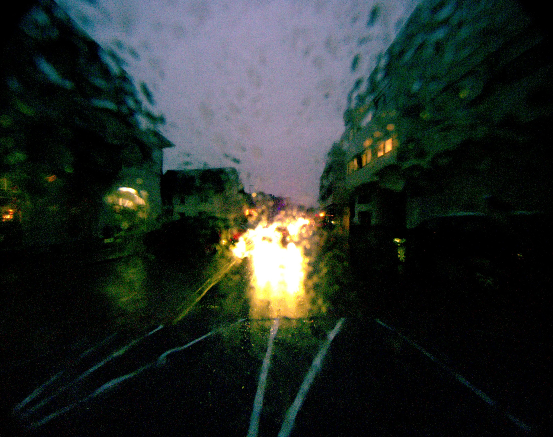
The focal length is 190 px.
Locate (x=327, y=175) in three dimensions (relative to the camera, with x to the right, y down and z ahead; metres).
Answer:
(8.49, -7.72, 33.20)

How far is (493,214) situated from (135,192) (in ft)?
55.2

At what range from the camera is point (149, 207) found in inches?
519

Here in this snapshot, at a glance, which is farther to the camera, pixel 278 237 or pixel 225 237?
pixel 278 237

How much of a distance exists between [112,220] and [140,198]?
2.81 metres

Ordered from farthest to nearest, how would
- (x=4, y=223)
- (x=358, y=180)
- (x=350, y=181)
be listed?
(x=350, y=181), (x=358, y=180), (x=4, y=223)

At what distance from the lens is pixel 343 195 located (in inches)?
938

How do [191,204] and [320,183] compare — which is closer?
[191,204]

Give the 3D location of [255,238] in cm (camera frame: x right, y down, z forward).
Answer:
(-193, 155, 1670)

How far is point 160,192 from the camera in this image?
14.4 m

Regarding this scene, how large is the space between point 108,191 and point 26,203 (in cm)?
334

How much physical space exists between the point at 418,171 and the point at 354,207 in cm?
1006

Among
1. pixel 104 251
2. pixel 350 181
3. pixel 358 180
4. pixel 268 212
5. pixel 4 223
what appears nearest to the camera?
pixel 4 223

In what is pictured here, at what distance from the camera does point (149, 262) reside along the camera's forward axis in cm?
744

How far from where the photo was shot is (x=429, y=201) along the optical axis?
31.2ft

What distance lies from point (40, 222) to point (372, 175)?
1661cm

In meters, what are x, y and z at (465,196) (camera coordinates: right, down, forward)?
(7.40, -0.95, 7.65)

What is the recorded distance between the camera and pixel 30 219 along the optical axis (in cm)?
664

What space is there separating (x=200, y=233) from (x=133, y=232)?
7.32 meters

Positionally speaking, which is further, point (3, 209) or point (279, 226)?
point (279, 226)

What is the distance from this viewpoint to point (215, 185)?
95.7 feet

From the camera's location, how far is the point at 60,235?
7.55m

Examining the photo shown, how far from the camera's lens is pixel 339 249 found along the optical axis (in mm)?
10927
